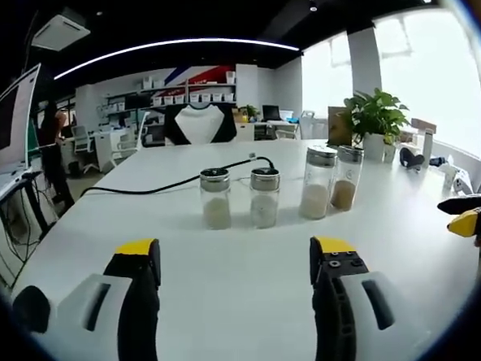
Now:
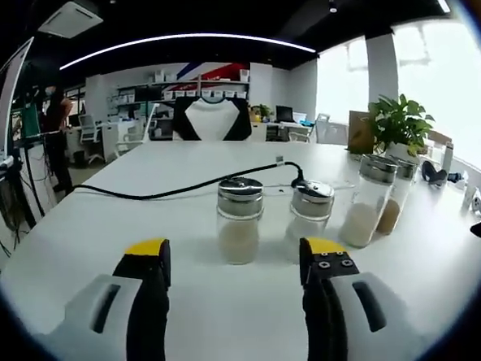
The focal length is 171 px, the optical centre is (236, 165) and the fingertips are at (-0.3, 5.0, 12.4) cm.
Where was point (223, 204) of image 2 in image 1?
[205, 185]
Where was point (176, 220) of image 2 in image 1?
[173, 205]
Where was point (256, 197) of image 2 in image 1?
[224, 177]
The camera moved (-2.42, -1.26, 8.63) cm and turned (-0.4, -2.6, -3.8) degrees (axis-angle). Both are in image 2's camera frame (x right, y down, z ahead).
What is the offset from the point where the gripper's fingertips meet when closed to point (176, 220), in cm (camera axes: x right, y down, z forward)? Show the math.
Same point in image 1: (173, 205)
Lens distortion: small
With the camera's turn undone = (173, 205) rotated by (0.4, 2.6, 3.8) degrees = (179, 199)
Shift in y = 199 - 220 = -21 px
Pixels from centre = 199 - 165 = 34 px
Depth = (focal length · move down - pixels from centre · move ahead) / shift = (171 · (-1.26) - 34 · 8.63) / (-21) = (-215.46 - 293.42) / (-21) = -508.88 / (-21) = 24.2 cm
Right of the camera ≈ -9.1 cm
Down from the camera ≈ 8.5 cm
From the fingertips = (right, down, depth) - fingertips = (-9.1, 8.5, 24.2) - (-0.3, 5.0, 12.4) = (-8.8, 3.5, 11.8) cm
Would the fingertips close on that exact spot? no
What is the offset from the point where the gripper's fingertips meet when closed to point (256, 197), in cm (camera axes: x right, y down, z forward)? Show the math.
Same point in image 1: (224, 177)
Lens distortion: small
With the camera's turn undone = (224, 177) rotated by (0.4, 2.6, 3.8) degrees = (231, 175)
Shift in x = 231 - 256 = -25 px
Pixels from centre = 231 - 236 = -5 px
Depth = (focal length · move right - pixels from centre · move ahead) / shift = (171 · (-2.42) - (-5) · 8.63) / (-25) = (-413.82 - (-43.15)) / (-25) = -370.67 / (-25) = 14.8 cm
Right of the camera = (x - centre x) · depth / focal length = (256 - 236) · 14.8 / 171 = 1.7 cm
Down from the camera = (y - centre y) · depth / focal length = (197 - 165) · 14.8 / 171 = 2.8 cm
From the fingertips = (right, down, depth) - fingertips = (1.7, 2.8, 14.8) - (-0.3, 5.0, 12.4) = (2.0, -2.2, 2.4) cm
Would the fingertips close on that exact spot? no
